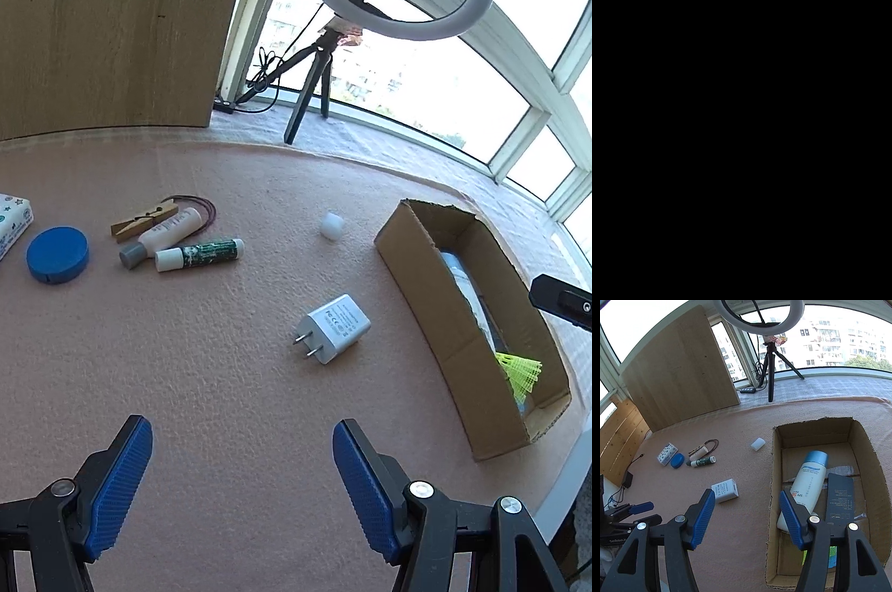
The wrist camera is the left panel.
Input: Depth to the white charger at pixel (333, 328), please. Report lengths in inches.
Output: 9.2 in.
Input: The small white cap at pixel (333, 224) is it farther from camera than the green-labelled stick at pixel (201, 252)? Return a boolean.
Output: True
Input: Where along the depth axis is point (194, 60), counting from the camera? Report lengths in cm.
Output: 32.0 cm.
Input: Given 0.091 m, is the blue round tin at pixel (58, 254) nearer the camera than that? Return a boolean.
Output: False
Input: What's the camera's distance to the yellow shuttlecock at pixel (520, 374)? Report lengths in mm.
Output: 258 mm.
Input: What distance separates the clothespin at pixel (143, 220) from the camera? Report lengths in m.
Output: 0.242 m.
